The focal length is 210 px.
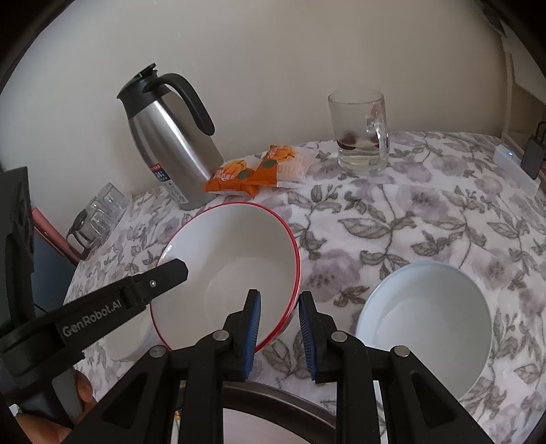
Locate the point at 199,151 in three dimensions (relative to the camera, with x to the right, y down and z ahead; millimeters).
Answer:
(-131, -152, 316)

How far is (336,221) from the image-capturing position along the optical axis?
24.9cm

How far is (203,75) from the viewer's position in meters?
0.30

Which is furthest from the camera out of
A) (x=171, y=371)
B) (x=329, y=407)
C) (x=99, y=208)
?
(x=99, y=208)

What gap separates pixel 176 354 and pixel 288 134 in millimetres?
437

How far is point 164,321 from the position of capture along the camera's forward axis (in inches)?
5.20

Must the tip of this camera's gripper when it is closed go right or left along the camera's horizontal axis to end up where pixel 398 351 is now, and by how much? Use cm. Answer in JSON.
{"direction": "right", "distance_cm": 4.7}

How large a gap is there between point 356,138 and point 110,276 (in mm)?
547

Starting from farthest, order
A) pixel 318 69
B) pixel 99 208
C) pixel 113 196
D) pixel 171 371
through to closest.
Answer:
pixel 113 196 → pixel 99 208 → pixel 318 69 → pixel 171 371

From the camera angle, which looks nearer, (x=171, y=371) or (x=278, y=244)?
(x=171, y=371)

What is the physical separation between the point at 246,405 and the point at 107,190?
644 mm

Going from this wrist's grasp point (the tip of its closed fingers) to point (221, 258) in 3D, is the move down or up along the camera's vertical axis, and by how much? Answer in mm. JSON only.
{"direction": "up", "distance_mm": 21}

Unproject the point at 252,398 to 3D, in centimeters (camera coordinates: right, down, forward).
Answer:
(-1.6, 10.5, 11.1)

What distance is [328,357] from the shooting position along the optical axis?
7.2cm

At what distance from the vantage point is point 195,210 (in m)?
0.37

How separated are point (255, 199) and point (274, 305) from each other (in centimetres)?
21.1

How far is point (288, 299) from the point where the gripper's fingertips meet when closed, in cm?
1.4

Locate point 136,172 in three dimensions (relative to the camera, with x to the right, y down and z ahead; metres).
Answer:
(-0.423, -0.204, 0.505)

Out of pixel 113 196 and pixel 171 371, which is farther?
pixel 113 196

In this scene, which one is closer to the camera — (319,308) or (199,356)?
(199,356)

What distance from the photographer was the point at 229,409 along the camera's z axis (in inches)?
4.31

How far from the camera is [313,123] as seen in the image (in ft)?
1.24

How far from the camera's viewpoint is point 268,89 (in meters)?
0.33

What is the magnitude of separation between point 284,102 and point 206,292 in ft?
1.21

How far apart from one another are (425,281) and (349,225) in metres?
0.12

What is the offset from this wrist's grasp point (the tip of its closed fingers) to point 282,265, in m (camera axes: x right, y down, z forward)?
(0.003, -0.018, 0.029)

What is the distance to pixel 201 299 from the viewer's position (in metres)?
0.17
